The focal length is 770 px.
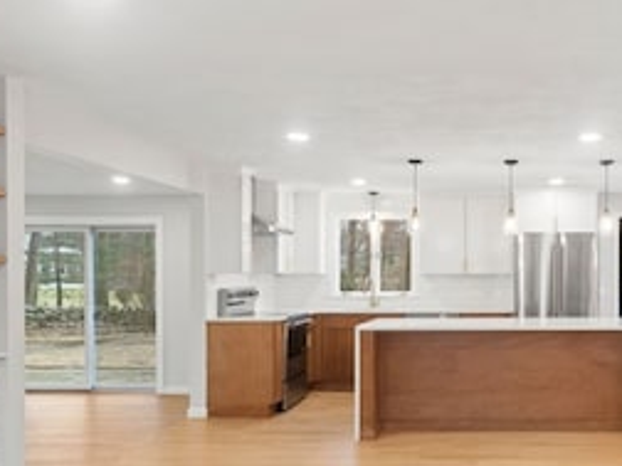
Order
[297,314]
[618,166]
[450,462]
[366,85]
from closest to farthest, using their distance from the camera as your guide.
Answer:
[366,85] → [450,462] → [618,166] → [297,314]

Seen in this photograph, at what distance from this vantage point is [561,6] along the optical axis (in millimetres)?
2951

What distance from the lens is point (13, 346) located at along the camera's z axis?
4.48 m

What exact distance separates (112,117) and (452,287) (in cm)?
506

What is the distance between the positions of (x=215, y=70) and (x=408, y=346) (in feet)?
10.6

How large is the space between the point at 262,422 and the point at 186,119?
2958 millimetres

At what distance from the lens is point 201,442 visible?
6386mm

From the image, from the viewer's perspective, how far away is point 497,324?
6.53 m

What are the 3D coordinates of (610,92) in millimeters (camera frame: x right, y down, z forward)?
(1722, -817, 4246)

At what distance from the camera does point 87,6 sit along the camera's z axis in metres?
3.33

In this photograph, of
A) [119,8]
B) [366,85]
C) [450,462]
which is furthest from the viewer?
[450,462]

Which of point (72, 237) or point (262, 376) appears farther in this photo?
point (72, 237)

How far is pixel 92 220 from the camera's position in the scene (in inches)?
376

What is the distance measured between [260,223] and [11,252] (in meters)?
4.06

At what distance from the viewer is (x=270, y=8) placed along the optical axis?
323 cm

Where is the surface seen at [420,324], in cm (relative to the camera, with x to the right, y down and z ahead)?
(97, 80, 664)

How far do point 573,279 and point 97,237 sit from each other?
5587 millimetres

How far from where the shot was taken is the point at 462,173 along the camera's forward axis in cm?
780

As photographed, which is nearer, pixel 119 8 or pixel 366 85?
pixel 119 8

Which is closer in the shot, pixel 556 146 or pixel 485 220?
pixel 556 146

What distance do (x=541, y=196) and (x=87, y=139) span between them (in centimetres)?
534

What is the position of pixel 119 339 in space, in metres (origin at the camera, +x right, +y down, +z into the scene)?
(-2.12, 1.26, 9.58)

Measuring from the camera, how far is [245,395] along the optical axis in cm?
751
